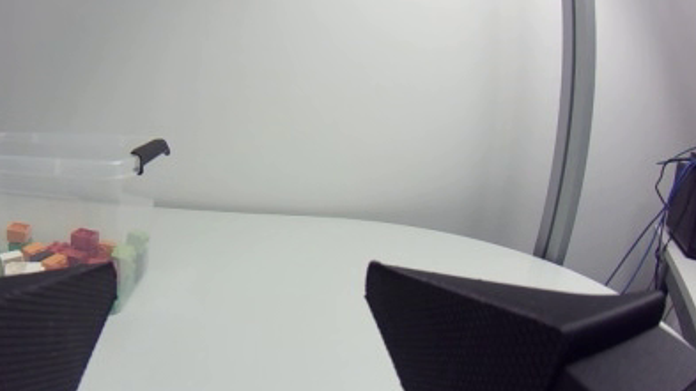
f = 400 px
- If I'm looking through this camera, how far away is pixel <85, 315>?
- 7.1 centimetres
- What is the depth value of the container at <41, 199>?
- 31.0 centimetres
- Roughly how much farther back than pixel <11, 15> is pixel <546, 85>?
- 29.7 centimetres
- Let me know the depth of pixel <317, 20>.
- 72.4 centimetres
